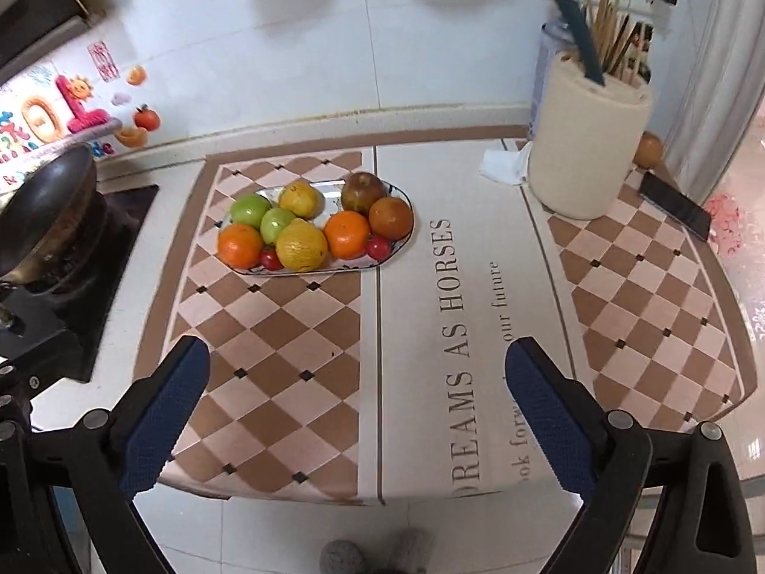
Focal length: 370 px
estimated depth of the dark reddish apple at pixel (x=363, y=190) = 0.495 metres
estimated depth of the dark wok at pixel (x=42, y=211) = 0.570 metres
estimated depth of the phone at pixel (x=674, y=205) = 0.463 metres
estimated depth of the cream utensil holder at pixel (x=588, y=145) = 0.397 metres
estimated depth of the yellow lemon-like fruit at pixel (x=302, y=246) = 0.442 metres
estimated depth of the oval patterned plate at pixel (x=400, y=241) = 0.481 metres
